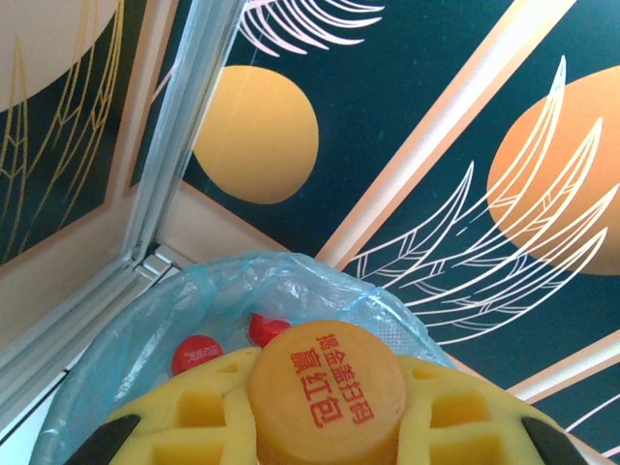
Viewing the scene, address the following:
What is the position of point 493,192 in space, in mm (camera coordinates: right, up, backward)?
(205, 47, -421)

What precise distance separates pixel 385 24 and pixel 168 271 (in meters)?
0.448

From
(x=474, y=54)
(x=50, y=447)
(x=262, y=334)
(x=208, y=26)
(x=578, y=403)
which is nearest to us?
(x=50, y=447)

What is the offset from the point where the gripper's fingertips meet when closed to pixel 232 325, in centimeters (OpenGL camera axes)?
(-5.3, -2.9, -17.1)

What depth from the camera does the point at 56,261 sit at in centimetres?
43.2

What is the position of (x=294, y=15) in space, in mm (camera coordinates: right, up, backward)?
(-14, 222, -387)

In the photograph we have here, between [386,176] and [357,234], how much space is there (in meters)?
0.091

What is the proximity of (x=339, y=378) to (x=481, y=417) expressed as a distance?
2.5 cm

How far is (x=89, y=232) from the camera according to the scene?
0.464m

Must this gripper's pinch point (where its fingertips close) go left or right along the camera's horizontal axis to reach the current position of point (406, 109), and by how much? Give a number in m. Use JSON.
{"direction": "right", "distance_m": 0.102}

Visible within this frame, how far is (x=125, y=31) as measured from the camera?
0.312 meters

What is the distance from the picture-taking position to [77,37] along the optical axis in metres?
0.273

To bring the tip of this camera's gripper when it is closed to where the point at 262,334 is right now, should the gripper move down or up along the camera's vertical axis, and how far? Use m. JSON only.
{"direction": "down", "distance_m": 0.038}

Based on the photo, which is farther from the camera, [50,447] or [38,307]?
[38,307]

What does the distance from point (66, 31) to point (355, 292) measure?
0.894ft

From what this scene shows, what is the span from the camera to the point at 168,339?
218 millimetres

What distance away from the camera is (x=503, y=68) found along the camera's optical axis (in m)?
0.357

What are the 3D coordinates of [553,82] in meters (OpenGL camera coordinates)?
(0.228, 0.141, -0.352)

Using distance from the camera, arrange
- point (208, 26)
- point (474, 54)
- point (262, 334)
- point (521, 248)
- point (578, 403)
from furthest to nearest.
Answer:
point (578, 403) → point (521, 248) → point (208, 26) → point (474, 54) → point (262, 334)

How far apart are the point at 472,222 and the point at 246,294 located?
0.303m

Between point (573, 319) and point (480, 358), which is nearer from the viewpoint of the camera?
point (573, 319)

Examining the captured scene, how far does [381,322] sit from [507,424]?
23.6 cm

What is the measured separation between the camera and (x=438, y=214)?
1.490 feet

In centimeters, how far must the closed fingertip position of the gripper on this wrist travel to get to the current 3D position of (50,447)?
12.2

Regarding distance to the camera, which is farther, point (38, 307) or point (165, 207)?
point (165, 207)

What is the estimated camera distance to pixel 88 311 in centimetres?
49.7

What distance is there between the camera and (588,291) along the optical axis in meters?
0.448
